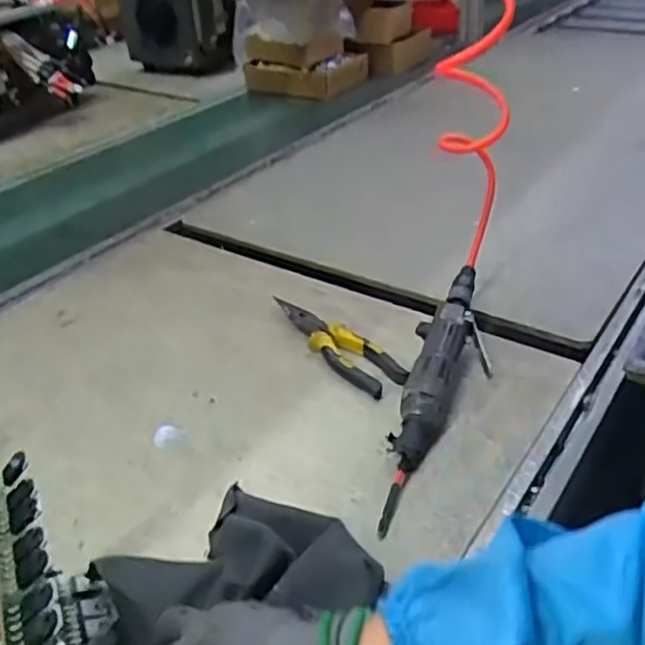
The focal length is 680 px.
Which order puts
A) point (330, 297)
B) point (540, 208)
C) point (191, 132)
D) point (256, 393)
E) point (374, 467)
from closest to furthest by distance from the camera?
point (374, 467) → point (256, 393) → point (330, 297) → point (540, 208) → point (191, 132)

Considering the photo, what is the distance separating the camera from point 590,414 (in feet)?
2.001

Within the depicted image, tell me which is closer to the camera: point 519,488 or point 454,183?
point 519,488

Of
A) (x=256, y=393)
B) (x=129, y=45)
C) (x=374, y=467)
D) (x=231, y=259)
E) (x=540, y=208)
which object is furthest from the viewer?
(x=129, y=45)

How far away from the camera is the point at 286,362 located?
2.307 ft

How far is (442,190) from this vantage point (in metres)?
1.314

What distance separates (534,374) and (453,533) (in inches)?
8.61

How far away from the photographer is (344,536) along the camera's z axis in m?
0.451

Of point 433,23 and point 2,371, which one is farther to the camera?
point 433,23

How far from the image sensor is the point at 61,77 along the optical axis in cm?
139.9

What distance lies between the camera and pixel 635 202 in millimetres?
1087

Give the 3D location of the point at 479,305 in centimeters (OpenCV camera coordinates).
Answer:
(17.7, -1.9, 75.8)

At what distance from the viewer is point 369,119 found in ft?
4.020

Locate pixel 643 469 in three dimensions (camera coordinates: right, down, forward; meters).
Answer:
(0.324, 0.149, 0.670)

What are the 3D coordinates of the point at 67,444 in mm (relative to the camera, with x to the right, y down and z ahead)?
(-228, 110, 614)

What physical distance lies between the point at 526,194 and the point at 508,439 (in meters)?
0.570

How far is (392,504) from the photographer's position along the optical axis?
52.9cm

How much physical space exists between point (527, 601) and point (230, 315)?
1.734 ft

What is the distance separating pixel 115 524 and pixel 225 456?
0.106m

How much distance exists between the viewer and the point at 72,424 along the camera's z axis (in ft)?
2.127

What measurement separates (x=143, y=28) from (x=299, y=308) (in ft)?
4.123

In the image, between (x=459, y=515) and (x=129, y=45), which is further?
(x=129, y=45)

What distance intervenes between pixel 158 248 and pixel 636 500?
0.649m
